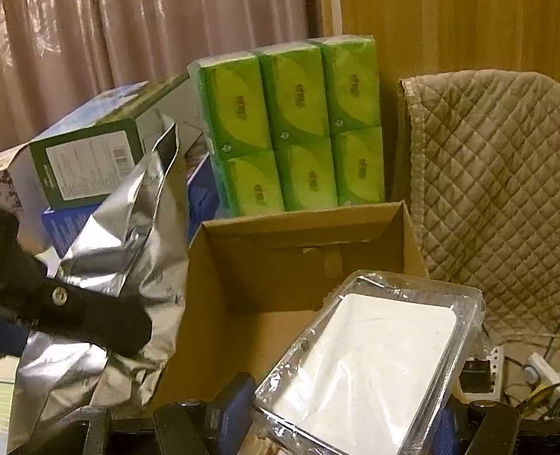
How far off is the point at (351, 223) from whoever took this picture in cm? 43.2
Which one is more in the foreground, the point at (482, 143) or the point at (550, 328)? point at (482, 143)
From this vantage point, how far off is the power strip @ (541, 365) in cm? 65.1
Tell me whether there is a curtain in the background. Yes, a curtain hangs in the upper left of the background.
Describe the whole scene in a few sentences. An open cardboard box sits in the middle, with a clear plastic-wrapped package holding a white rectangle in front of it and a crumpled silver bag to its left. Behind the box are a stack of green packets and some other boxes, with a curtain and a wood-toned surface further back. On the right, a beige quilted cover is draped over something, with cables and a white power strip below it.
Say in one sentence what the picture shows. The picture shows a cluttered indoor space where black gripper parts are near a silver bag and a plastic-wrapped package, in front of an open cardboard box and green packets.
